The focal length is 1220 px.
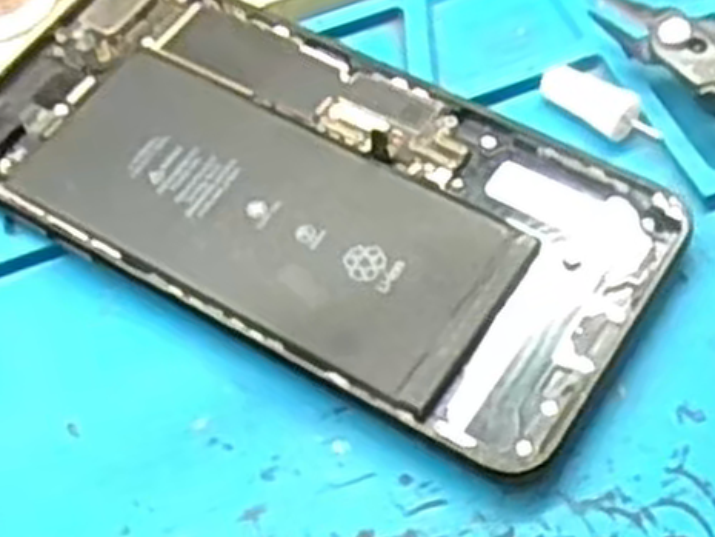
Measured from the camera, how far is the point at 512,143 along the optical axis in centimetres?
27.3

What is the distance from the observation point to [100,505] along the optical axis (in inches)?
9.33

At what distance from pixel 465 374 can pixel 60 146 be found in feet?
0.352

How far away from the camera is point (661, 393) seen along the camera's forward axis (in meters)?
0.242

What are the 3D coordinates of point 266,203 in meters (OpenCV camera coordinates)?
(-0.020, -0.014, 0.266)

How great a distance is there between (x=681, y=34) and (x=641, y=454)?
0.099 metres

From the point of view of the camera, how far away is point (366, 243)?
25.8 cm

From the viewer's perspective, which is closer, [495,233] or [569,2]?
[495,233]

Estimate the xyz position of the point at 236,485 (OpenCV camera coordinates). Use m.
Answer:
(-0.024, 0.042, 0.237)

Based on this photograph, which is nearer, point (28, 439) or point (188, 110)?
point (28, 439)

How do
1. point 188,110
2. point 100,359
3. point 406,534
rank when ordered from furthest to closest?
point 188,110 > point 100,359 > point 406,534

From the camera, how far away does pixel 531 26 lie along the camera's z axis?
0.297 meters

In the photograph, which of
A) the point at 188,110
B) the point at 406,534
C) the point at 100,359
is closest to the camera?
the point at 406,534

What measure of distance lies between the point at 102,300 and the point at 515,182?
92 mm

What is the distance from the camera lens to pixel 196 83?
285 millimetres

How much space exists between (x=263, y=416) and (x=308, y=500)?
21 mm

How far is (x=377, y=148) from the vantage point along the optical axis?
10.67 inches

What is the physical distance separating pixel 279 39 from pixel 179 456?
0.346ft

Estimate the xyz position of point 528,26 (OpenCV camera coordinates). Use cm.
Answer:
(4.1, -5.8, 29.7)

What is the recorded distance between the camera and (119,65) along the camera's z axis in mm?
292

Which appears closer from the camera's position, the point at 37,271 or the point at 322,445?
the point at 322,445

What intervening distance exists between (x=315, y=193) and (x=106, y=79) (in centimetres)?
6.2

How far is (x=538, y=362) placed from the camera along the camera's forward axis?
0.796 ft
